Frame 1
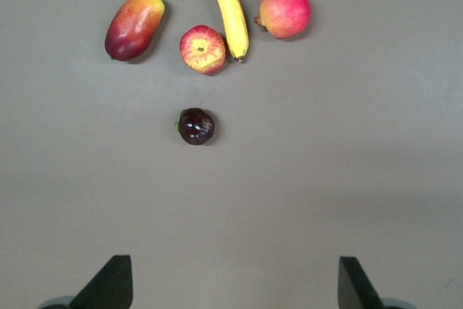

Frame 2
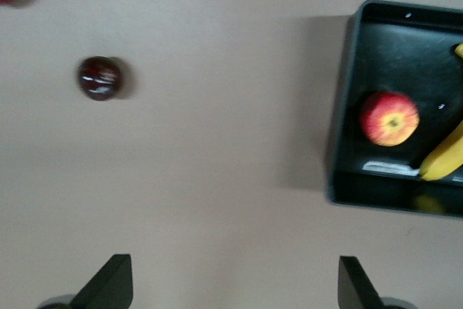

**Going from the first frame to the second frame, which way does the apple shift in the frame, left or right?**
right

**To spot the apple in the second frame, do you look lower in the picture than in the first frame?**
yes

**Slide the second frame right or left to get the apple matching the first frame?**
left

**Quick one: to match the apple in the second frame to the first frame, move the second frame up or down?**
up

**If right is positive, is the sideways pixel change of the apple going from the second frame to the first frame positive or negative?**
negative

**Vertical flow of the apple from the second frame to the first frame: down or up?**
up

